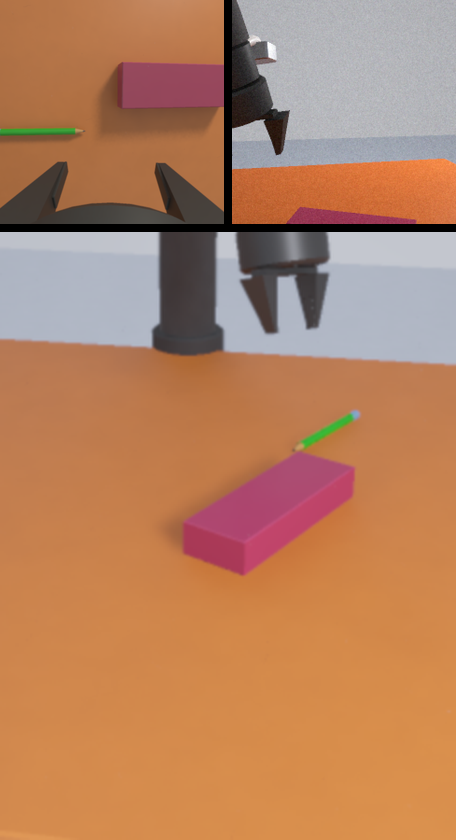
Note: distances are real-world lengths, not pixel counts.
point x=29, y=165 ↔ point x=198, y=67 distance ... 26.3 cm.
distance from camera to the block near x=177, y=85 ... 21.8 cm.
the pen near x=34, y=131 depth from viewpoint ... 21.7 cm.
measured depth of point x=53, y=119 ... 22.7 cm.
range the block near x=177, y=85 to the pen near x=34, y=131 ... 19.5 cm.
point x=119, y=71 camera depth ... 21.9 cm.
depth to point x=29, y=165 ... 23.0 cm.
